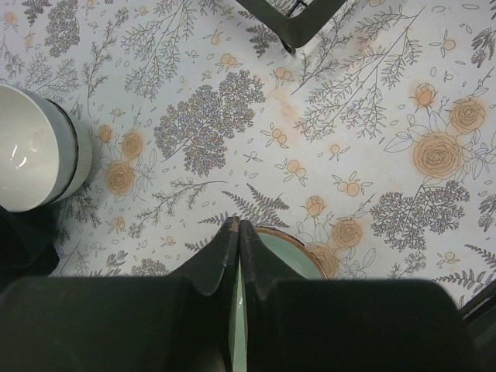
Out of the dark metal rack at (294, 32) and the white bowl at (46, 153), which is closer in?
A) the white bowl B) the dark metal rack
B
